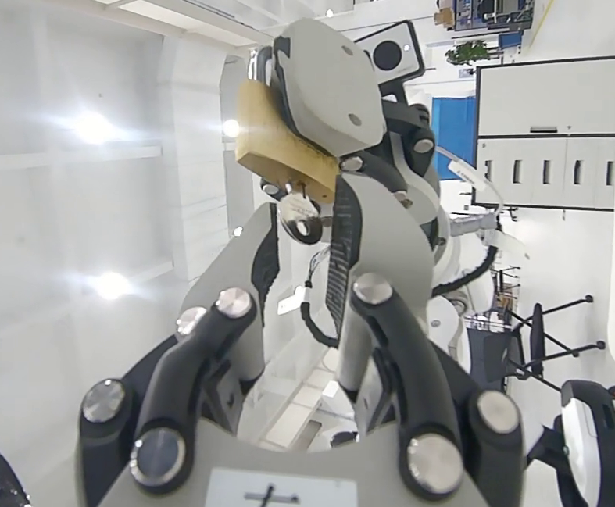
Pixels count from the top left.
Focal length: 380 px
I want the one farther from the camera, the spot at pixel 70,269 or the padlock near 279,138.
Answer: The spot at pixel 70,269, it's more distant.
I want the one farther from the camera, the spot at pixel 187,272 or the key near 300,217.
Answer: The spot at pixel 187,272, it's more distant.
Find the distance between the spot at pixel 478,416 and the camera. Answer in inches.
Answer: That's 3.5 in.
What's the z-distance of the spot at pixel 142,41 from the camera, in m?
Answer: That's 3.459 m.
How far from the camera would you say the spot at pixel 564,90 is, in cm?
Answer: 176.0 cm, roughly.
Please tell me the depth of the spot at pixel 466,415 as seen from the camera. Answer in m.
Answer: The spot at pixel 466,415 sits about 0.090 m away.
